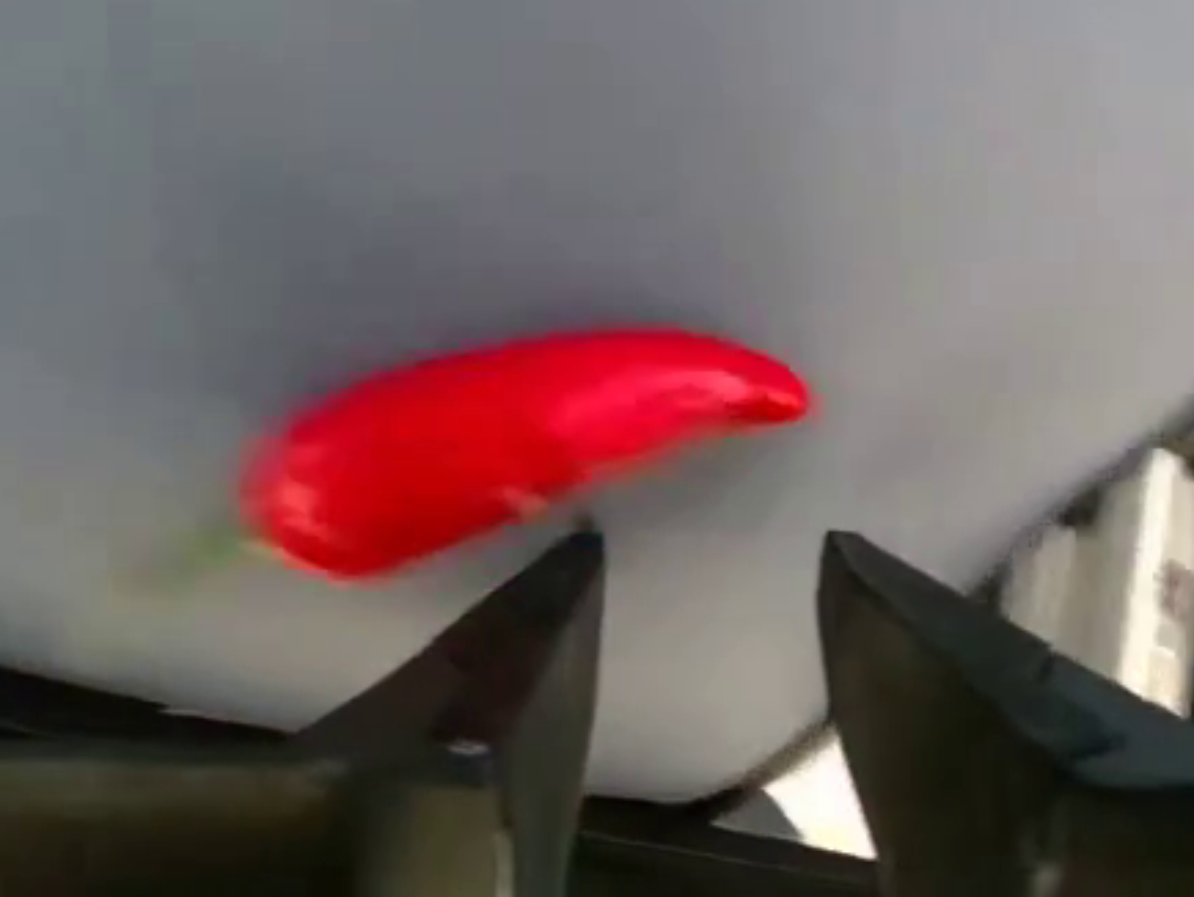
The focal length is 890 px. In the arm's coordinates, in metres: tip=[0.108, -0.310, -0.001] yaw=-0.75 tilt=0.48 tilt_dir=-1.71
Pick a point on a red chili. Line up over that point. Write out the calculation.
Red chili: at (510, 441)
Spot straight below the gripper: (661, 523)
Gap right in the image: about -0.020 m
Gap up in the image: about 0.028 m
Image right, in the arm's axes = (cos(yaw), sin(yaw)) = (cos(-0.75), sin(-0.75)) = (0.732, -0.682)
Image up, in the arm's axes = (-sin(yaw), cos(yaw)) = (0.682, 0.732)
Move = gap right * image right + gap up * image up = -0.020 * (0.732, -0.682) + 0.028 * (0.682, 0.732) = (0.004, 0.034) m
Goal = tip + move = (0.108, -0.310) + (0.004, 0.034) = (0.112, -0.276) m
Length of the move = sqrt(0.004^2 + 0.034^2) = 0.034 m
Lined up before the move (within 0.02 m)? 0.034 >= 0.02, so no
